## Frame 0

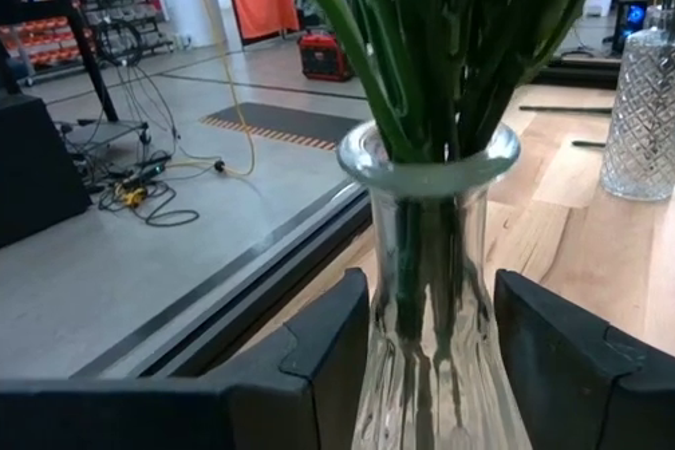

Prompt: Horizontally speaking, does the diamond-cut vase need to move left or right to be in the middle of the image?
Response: left

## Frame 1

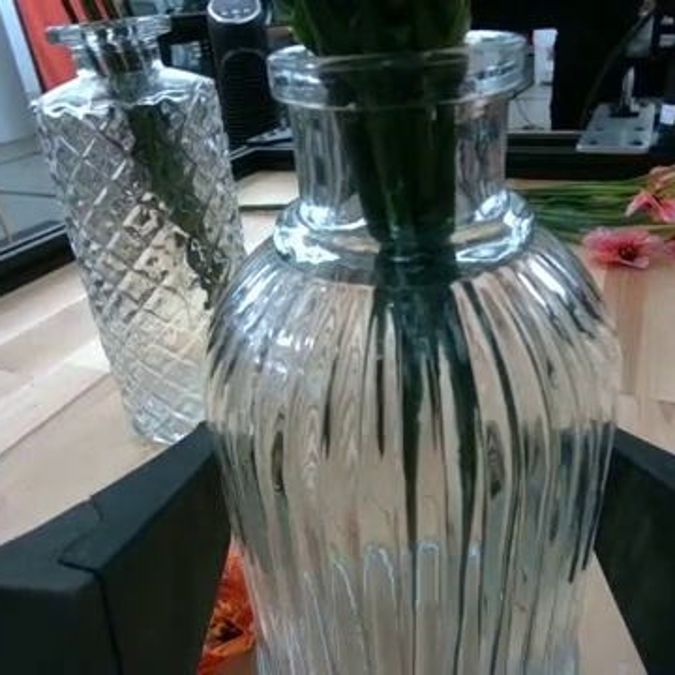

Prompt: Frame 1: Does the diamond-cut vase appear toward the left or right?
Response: left

